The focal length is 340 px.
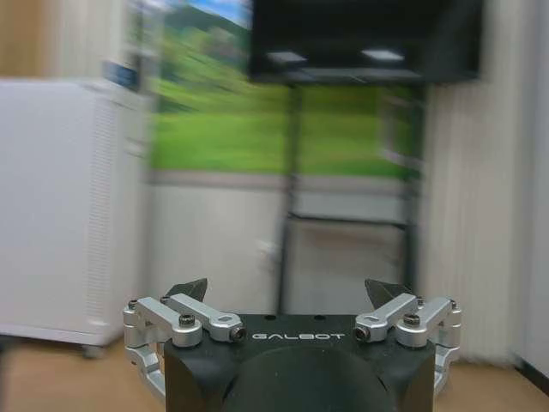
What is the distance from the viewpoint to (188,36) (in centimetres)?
169.9

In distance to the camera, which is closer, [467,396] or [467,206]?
[467,396]

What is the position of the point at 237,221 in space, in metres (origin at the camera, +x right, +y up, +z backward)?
(-0.167, -0.066, -1.685)

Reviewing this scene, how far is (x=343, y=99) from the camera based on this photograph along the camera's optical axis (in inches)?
63.05

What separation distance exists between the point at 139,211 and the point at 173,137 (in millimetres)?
441

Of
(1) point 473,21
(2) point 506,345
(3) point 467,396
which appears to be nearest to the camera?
(3) point 467,396

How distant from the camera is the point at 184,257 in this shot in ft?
5.664

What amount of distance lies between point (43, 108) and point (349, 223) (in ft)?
4.180

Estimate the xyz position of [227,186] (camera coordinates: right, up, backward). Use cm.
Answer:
(-21.4, 11.0, -168.7)

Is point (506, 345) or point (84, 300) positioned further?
point (506, 345)

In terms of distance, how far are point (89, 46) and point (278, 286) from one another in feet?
4.774

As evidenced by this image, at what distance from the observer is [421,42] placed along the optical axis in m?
1.313

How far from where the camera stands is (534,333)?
130.7 centimetres

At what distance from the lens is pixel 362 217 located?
5.247 ft

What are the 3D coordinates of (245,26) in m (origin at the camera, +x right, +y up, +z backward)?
(-0.105, 0.778, -1.422)

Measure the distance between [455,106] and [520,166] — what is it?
1.193ft

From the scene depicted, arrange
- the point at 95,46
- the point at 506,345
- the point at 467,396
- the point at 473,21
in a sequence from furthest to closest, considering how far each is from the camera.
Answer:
the point at 95,46 > the point at 506,345 > the point at 473,21 > the point at 467,396

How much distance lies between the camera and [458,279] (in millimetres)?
1419

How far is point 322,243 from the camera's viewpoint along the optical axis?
1.632 m

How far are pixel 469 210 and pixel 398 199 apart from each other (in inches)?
11.68

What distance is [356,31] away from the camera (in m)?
1.349

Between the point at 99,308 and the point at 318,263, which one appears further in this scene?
the point at 318,263

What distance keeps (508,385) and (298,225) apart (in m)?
1.033
